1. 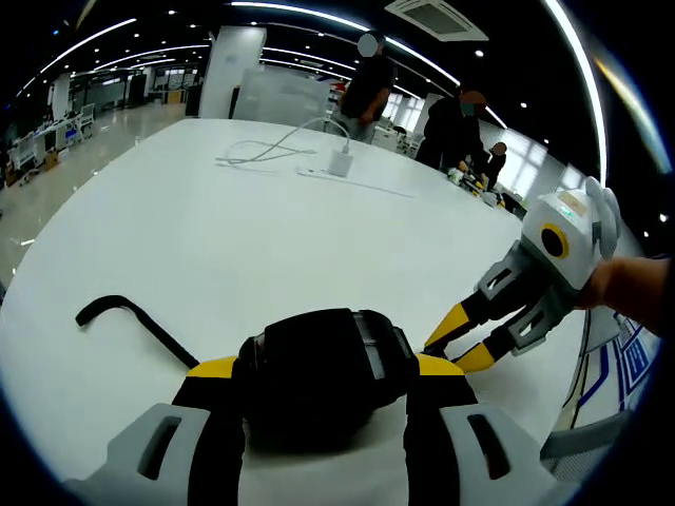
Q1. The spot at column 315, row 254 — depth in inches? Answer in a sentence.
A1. The spot at column 315, row 254 sits about 9.8 inches away.

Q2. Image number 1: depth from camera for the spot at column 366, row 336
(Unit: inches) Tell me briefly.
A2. About 3.5 inches.

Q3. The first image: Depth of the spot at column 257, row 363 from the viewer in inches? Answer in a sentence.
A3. It's about 3.2 inches away.

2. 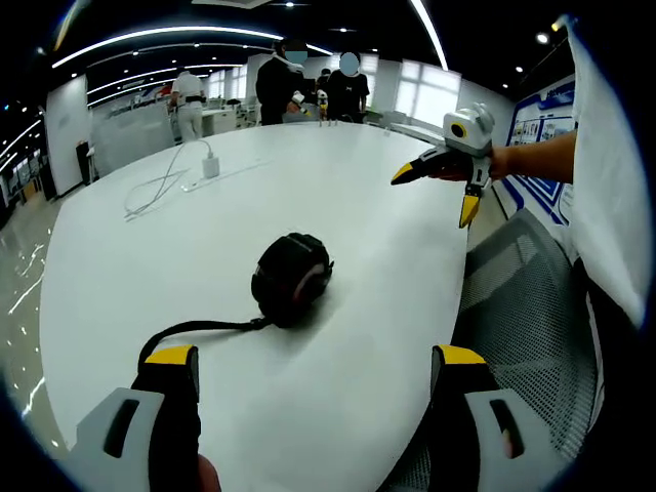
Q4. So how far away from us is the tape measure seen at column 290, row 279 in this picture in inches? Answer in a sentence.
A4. It's about 7.2 inches away.

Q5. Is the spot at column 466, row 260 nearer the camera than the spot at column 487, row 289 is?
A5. Nope.

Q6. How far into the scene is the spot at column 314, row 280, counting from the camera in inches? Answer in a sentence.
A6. The camera is 8.5 inches from the spot at column 314, row 280.

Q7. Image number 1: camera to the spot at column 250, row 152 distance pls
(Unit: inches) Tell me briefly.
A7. 18.0 inches.

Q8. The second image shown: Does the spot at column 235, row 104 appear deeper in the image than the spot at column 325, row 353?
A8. Yep.

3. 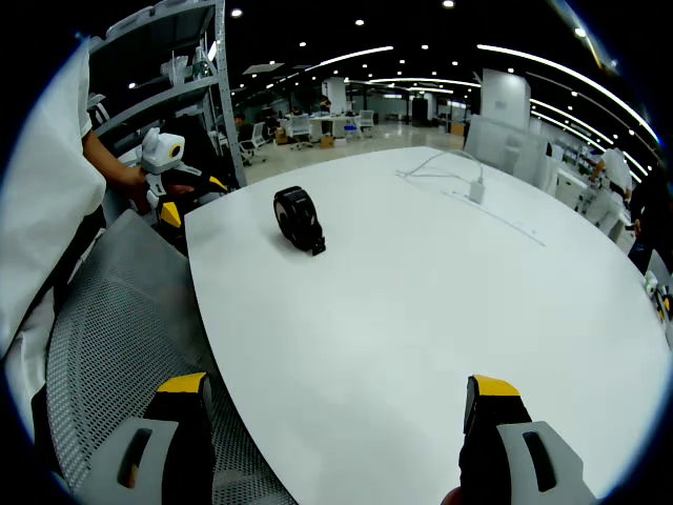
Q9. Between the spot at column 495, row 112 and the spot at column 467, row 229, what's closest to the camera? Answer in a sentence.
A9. The spot at column 467, row 229 is closest.

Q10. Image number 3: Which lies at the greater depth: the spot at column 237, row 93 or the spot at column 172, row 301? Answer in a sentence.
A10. I think the spot at column 237, row 93.

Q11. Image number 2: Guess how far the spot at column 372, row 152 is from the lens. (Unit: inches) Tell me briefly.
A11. 33.8 inches or so.

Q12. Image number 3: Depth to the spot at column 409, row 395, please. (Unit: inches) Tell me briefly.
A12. 6.5 inches or so.

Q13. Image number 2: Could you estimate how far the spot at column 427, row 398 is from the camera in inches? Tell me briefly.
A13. Approximately 6.5 inches.

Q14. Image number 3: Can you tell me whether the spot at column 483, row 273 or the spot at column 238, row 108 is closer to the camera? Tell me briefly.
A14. Should be the spot at column 483, row 273.

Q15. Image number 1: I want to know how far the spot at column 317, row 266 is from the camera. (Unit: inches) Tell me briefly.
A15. Looks like 9.3 inches.

